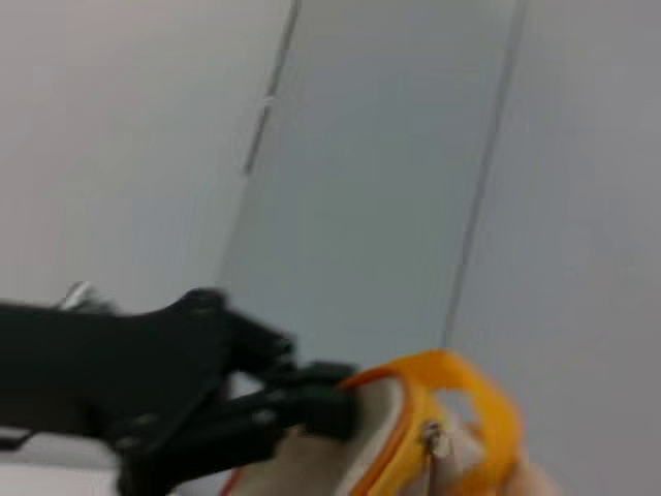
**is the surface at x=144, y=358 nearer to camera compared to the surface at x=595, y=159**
Yes

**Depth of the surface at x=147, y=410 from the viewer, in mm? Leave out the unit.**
192

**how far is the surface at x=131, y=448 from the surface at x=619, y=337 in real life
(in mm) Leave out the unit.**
415

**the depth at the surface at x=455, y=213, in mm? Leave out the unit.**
627

